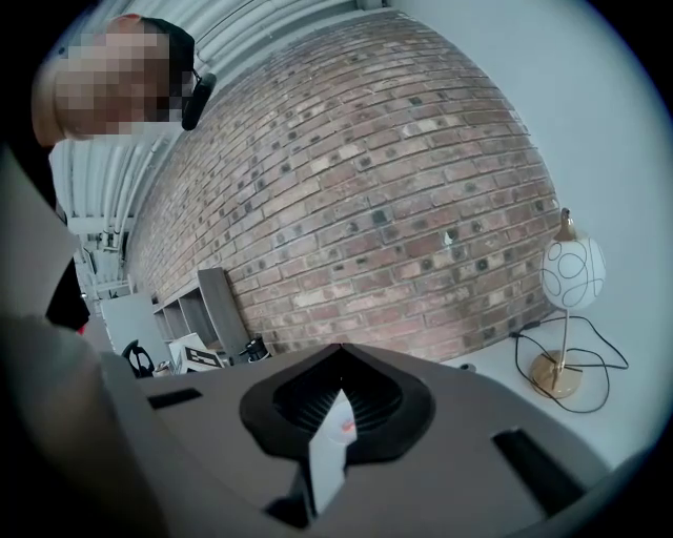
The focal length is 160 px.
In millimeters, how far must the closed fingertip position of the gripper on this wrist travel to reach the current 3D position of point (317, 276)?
425

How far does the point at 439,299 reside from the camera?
43.5cm

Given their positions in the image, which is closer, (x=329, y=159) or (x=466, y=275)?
(x=466, y=275)

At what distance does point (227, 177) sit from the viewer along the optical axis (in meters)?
0.586

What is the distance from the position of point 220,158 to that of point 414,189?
89.1 cm

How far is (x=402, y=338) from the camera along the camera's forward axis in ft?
1.565

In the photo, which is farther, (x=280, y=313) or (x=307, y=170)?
(x=280, y=313)

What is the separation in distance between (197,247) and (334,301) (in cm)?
80.8

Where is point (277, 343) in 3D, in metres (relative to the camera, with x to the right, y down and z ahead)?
(-0.267, 0.325, 0.610)

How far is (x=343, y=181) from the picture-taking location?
46.6 centimetres

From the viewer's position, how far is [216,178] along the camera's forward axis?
1.993 ft

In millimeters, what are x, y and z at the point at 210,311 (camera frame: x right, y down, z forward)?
(-501, 176, 506)

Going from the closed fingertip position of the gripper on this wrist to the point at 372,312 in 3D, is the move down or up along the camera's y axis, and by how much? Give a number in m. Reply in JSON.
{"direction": "down", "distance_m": 0.095}

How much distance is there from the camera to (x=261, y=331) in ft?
2.053

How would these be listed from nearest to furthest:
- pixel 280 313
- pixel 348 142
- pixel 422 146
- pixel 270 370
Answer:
pixel 270 370, pixel 422 146, pixel 348 142, pixel 280 313

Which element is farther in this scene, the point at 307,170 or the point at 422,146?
the point at 307,170

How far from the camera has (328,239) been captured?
499 millimetres

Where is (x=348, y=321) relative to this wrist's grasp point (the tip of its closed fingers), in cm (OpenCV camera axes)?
(3.5, 13.0, 40.9)

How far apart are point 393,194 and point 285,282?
46.3cm

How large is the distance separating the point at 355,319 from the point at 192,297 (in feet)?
2.659

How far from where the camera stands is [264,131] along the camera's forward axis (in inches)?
20.28

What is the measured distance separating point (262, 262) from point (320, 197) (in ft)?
1.066

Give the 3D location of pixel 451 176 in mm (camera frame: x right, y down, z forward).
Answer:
(333, -270, 382)

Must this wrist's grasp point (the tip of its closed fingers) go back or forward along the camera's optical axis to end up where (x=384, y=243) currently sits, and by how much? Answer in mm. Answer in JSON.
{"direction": "forward", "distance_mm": 352}

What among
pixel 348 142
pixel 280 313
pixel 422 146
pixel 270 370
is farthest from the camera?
pixel 280 313

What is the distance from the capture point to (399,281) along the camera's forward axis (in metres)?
0.461

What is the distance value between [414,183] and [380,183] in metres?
0.103
